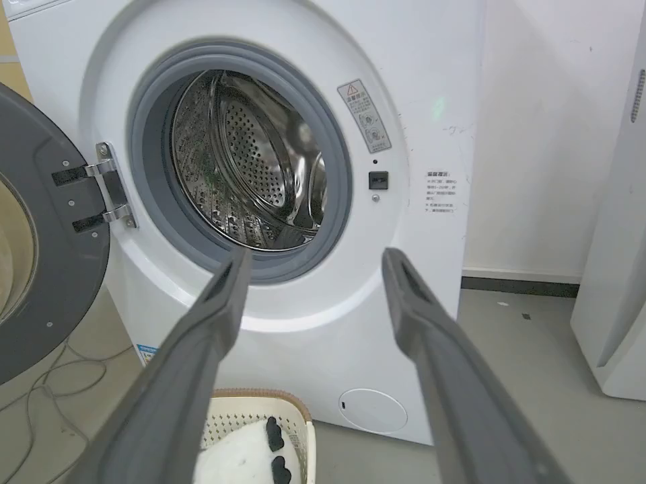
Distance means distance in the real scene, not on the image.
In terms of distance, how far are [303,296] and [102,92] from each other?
16.22 inches

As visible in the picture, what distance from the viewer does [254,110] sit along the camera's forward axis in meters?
0.754

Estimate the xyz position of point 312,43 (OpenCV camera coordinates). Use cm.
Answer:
(-1.1, -20.9, 34.3)

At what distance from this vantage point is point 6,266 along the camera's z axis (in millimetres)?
376

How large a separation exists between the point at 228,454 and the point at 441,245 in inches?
16.33

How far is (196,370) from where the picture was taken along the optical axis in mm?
70

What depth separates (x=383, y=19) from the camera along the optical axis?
30.3 cm

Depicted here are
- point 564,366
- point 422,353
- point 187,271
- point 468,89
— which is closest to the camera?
point 422,353

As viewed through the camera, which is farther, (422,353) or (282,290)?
(282,290)

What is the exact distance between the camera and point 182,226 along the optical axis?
1.783 ft

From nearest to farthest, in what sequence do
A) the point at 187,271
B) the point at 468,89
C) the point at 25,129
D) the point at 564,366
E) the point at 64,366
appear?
the point at 468,89 < the point at 25,129 < the point at 187,271 < the point at 564,366 < the point at 64,366

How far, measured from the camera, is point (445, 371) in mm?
73

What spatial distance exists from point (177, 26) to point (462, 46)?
1.048 ft

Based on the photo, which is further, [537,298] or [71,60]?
[537,298]

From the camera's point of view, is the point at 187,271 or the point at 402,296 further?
the point at 187,271

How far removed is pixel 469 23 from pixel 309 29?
153mm

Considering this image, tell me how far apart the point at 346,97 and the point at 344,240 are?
0.577 feet

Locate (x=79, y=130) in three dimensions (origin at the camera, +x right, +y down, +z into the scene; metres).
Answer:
(-0.357, -0.165, 0.464)

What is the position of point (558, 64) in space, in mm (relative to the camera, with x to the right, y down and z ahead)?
(479, -360, 668)

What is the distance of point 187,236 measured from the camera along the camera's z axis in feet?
1.760

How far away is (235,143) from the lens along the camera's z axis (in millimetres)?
773

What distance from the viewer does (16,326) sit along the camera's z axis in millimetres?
449

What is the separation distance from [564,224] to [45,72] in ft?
3.475
